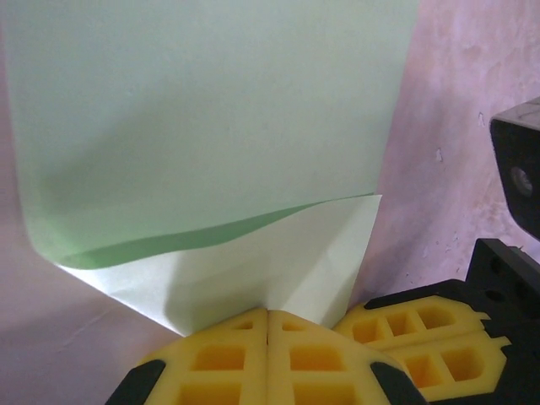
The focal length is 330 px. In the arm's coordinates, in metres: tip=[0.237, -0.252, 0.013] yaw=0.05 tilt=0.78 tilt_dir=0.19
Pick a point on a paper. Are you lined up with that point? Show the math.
Paper: at (179, 126)
Where the gripper would land, going straight down: (262, 323)
Offset right in the picture ~ -0.021 m
Offset up in the picture ~ 0.057 m
Picture right, in the arm's axes = (cos(yaw), sin(yaw)) = (cos(0.05), sin(0.05)) = (0.999, 0.050)
Picture up, in the arm's axes = (-sin(yaw), cos(yaw)) = (-0.050, 0.999)
Move = offset right * picture right + offset up * picture up = -0.021 * (0.999, 0.050) + 0.057 * (-0.050, 0.999) = (-0.024, 0.056) m
Target = tip + move = (0.237, -0.252) + (-0.024, 0.056) = (0.213, -0.196) m
Distance to move = sqrt((-0.024)**2 + 0.056**2) = 0.061 m
Lined up (within 0.02 m)? 0.061 >= 0.02, so no
